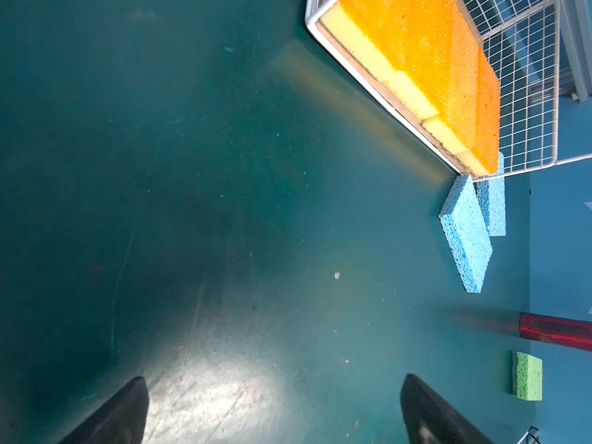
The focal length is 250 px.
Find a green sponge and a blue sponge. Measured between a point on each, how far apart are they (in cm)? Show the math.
Green sponge: pixel (525, 364), depth: about 42.2 cm
Blue sponge: pixel (460, 216), depth: about 28.4 cm
Offset in the image plane: about 30.5 cm
Depth offset = 42.2 - 28.4 = 13.8 cm
Straight-line distance = sqrt(offset in the image plane^2 + depth offset^2) = sqrt(30.5^2 + 13.8^2) = 33.5 cm
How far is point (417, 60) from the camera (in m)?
0.187
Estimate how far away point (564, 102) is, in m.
0.534
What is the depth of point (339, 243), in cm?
18.5
